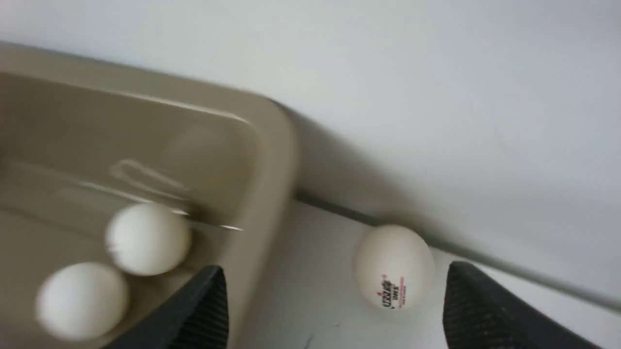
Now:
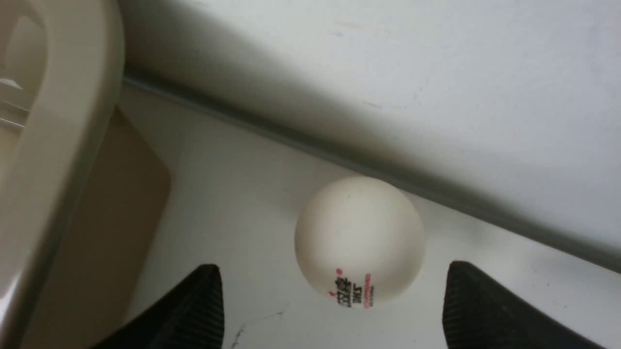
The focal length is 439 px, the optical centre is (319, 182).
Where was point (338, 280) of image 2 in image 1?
[384, 282]
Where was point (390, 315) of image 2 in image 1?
[413, 325]
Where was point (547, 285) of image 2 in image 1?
hidden
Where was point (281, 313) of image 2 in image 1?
[338, 325]
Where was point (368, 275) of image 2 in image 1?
[402, 278]
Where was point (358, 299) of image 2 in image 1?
[396, 297]
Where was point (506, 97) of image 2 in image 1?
[470, 169]
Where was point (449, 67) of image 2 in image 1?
[444, 154]
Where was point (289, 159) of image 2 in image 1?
[343, 225]
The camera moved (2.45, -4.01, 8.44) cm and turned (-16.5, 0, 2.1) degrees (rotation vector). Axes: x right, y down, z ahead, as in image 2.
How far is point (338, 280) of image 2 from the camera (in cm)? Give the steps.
Match in image 1: (384, 282)
Lens distortion: small
Without the rotation = (384, 282) rotated by (16.5, 0, -2.1) degrees = (384, 152)
Shift in y = 152 - 280 = -128 px
Pixels from centre = 152 - 182 = -30 px
Depth = (focal length * move down - pixels from centre * move ahead) / shift = (439 * (-4.01) - (-30) * 8.44) / (-128) = (-1760.39 - (-253.2)) / (-128) = -1507.19 / (-128) = 11.8 cm
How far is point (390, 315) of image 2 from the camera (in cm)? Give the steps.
Match in image 1: (413, 325)
Lens distortion: small
Without the rotation = (413, 325) rotated by (16.5, 0, -2.1) degrees = (411, 191)
Shift in y = 191 - 315 = -124 px
Pixels from centre = 191 - 182 = 9 px
Depth = (focal length * move down - pixels from centre * move ahead) / shift = (439 * (-4.01) - 9 * 8.44) / (-124) = (-1760.39 - 75.96) / (-124) = -1836.35 / (-124) = 14.8 cm
